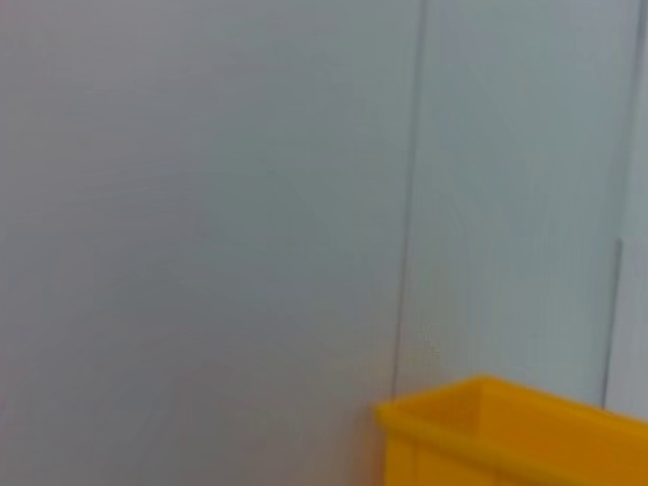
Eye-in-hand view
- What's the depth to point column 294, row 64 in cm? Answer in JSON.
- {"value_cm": 50.9}
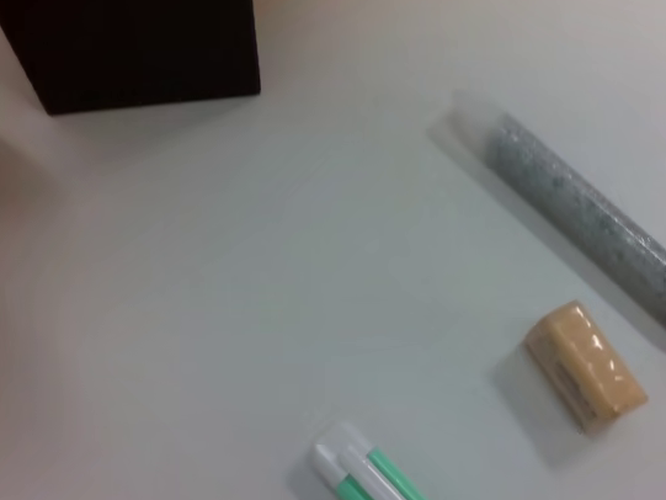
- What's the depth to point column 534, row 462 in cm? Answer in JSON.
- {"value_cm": 20.3}
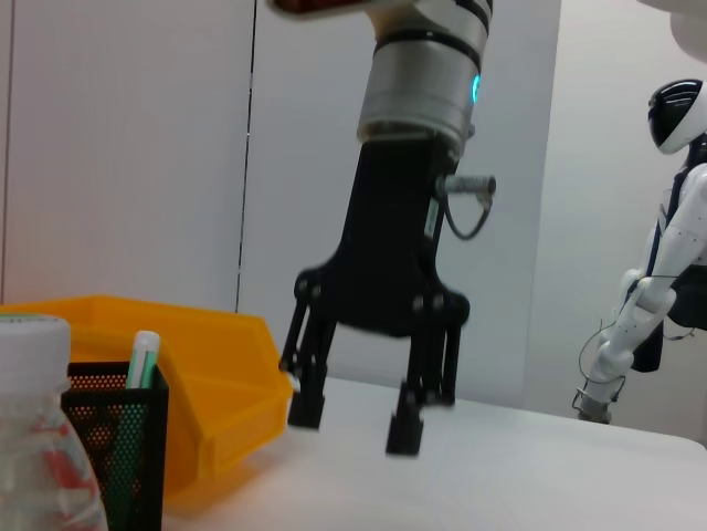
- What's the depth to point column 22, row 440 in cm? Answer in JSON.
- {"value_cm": 17.8}
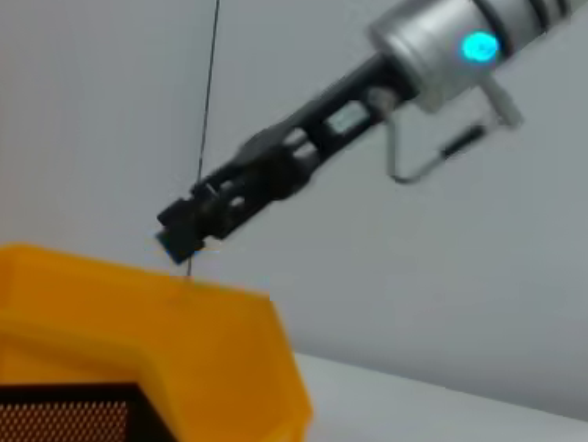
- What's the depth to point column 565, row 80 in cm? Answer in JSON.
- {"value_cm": 82.2}
